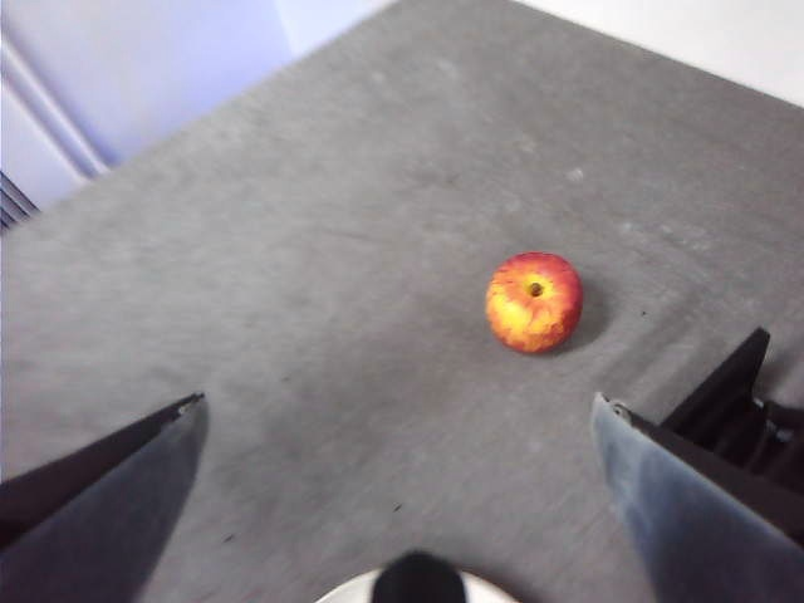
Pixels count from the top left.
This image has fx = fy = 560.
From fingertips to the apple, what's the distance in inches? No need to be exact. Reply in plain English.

I estimate 11 in.

